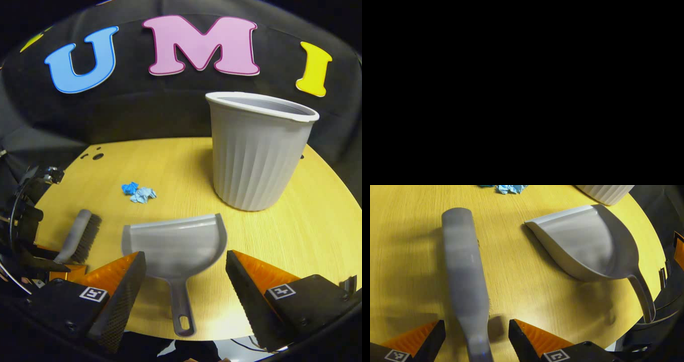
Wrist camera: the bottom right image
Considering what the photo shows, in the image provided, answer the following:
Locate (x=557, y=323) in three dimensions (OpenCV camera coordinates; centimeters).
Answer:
(4.8, 7.8, 18.8)

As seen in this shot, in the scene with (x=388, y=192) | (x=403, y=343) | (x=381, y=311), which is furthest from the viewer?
(x=388, y=192)

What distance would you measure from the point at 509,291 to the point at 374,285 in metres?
0.195

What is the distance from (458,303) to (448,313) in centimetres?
5.7

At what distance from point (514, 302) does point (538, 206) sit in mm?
191

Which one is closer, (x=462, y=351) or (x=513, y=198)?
(x=462, y=351)

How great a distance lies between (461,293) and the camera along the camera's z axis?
11.0 cm

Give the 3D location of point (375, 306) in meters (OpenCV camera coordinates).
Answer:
(-0.197, 0.064, 0.108)

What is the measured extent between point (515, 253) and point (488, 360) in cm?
15.1

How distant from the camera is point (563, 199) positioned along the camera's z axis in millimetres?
266

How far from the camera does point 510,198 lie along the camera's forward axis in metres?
0.224

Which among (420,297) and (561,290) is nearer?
(420,297)

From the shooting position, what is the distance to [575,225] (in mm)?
246

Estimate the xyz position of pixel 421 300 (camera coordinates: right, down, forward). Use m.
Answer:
(-0.124, 0.043, 0.138)

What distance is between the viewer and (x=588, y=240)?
244 mm

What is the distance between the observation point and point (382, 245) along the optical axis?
0.129 m

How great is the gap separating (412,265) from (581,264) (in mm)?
217

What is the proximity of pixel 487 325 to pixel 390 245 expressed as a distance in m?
0.197

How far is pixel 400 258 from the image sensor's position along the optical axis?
0.138 meters

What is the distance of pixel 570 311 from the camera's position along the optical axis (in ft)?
0.651

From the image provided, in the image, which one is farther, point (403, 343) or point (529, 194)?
point (529, 194)

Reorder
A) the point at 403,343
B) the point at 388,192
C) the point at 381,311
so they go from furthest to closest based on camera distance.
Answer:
the point at 388,192
the point at 381,311
the point at 403,343

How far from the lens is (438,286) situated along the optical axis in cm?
15.0
